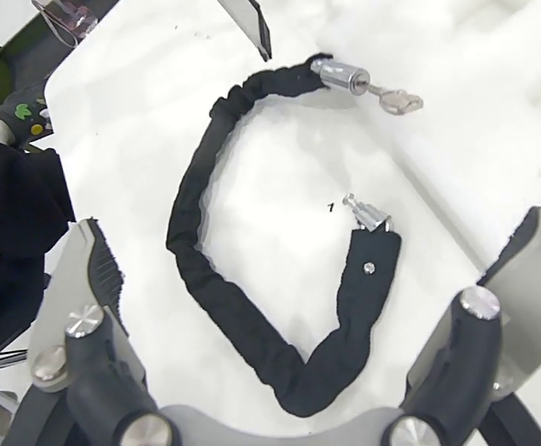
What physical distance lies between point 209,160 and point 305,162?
0.09 metres

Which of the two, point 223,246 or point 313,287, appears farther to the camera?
point 223,246

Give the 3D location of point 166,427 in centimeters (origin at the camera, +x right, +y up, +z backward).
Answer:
(-1.8, -3.5, -6.3)

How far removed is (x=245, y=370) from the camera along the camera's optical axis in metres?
0.28

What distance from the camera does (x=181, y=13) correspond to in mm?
442

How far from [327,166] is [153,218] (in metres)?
0.19

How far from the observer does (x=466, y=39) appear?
8.76 inches

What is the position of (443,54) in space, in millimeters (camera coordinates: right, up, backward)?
(117, 115, -226)

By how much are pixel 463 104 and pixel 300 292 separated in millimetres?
175

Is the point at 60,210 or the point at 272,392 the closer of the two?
the point at 272,392

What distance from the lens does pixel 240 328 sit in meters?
0.27

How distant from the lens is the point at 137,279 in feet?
1.18

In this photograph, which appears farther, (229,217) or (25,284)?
(25,284)

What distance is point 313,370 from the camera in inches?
9.45

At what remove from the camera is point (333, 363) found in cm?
23.5

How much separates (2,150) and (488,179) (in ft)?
2.44

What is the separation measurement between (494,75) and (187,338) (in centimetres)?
30.7

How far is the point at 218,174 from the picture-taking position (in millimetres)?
341

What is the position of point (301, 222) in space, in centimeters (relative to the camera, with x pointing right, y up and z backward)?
(2.3, 0.0, -28.8)

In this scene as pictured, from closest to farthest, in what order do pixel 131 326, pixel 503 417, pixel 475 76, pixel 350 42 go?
1. pixel 503 417
2. pixel 475 76
3. pixel 350 42
4. pixel 131 326

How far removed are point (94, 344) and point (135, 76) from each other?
0.45 meters

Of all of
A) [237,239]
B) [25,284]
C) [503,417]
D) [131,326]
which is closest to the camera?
[503,417]

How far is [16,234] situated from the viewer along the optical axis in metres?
0.59
